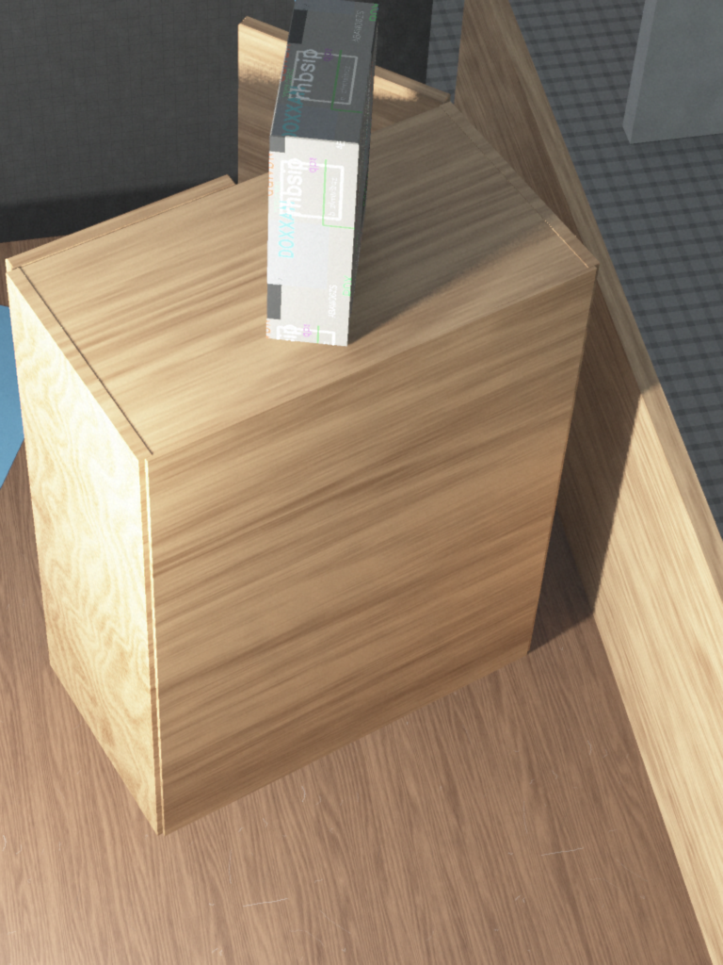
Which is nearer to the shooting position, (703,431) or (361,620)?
(361,620)

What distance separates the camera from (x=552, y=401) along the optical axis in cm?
186.9

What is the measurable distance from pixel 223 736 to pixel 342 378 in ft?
1.416

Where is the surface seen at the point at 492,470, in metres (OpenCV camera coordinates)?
(0.112, -0.010, 1.895)

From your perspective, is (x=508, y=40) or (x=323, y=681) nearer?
(x=323, y=681)

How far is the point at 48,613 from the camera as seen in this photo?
6.782ft

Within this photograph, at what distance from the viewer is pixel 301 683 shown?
1.975 m

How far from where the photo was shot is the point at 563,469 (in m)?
2.252

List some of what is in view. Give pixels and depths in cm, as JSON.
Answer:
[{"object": "box", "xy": [320, 170], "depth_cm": 155.8}]

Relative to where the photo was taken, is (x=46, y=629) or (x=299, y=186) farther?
(x=46, y=629)

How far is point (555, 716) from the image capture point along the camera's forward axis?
7.013ft

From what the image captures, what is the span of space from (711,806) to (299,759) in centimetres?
39.2

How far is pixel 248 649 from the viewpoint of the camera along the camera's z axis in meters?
1.883

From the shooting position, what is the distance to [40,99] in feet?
8.565

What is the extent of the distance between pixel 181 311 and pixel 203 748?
44.3 centimetres

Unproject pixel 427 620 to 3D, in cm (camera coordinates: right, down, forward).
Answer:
(6.0, 12.5, 202.0)

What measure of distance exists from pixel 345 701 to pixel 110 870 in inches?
10.29

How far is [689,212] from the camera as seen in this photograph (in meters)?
3.638
